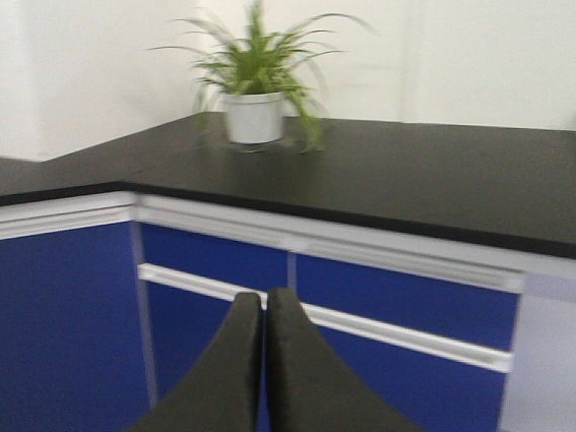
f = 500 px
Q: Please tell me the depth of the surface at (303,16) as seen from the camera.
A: approximately 1.50 m
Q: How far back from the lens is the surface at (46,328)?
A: approximately 1.11 m
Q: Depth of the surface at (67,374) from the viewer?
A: approximately 1.17 m
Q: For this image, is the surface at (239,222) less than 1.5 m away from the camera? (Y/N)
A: Y
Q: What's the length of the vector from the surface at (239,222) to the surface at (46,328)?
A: approximately 0.53 m
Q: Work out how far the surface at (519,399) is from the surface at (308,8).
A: approximately 1.18 m
